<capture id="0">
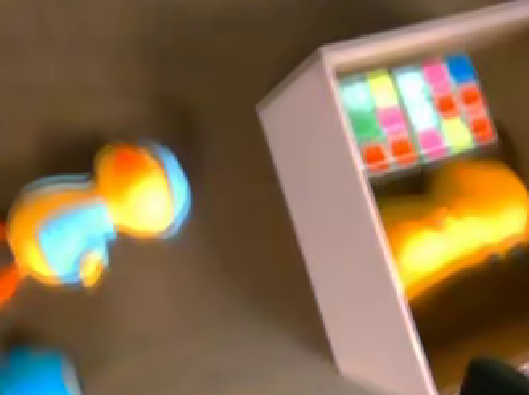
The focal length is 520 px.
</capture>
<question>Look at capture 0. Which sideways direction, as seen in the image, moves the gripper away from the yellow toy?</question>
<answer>left</answer>
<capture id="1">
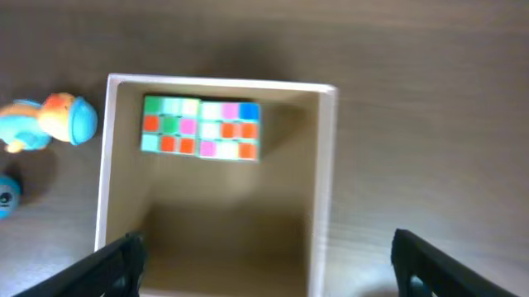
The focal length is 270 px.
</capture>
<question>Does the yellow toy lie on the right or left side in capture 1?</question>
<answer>left</answer>
